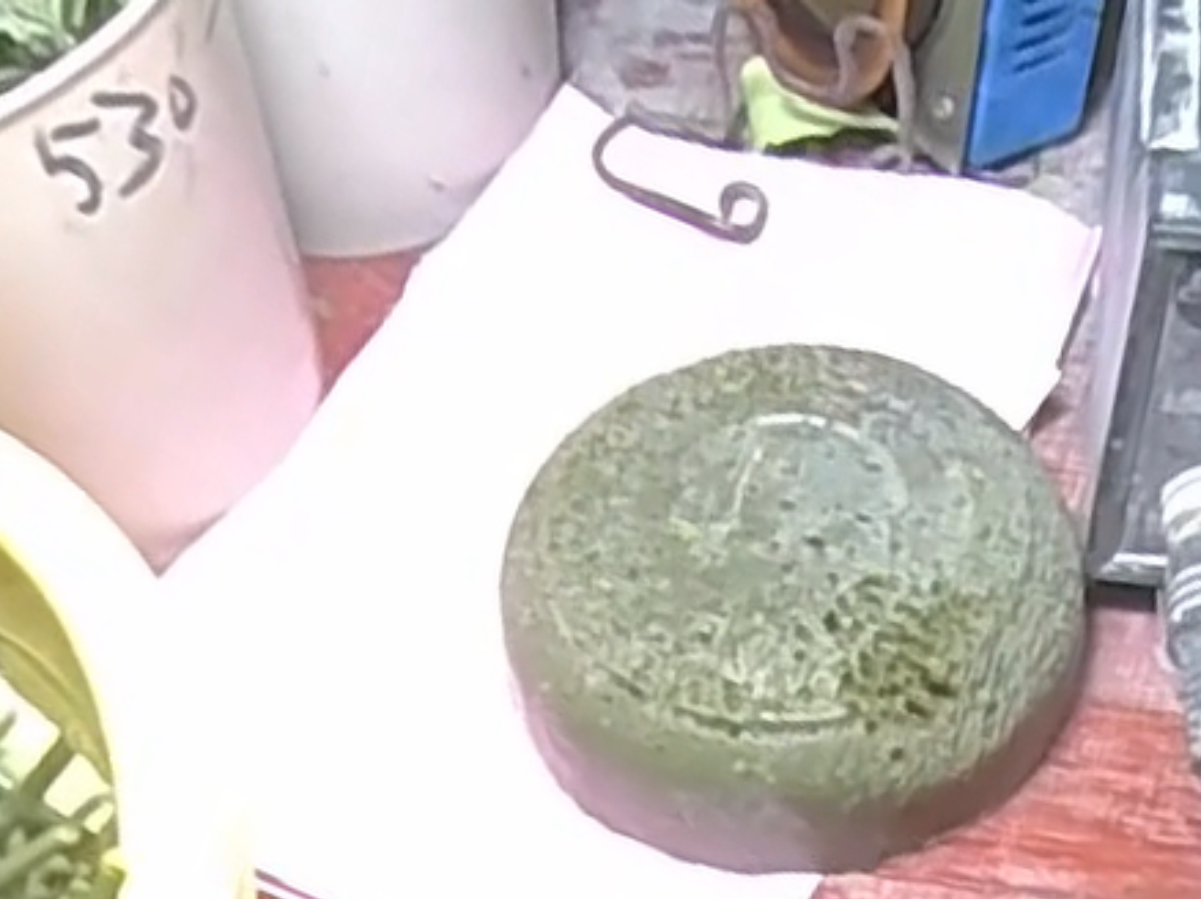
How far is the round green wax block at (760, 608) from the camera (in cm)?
31.8
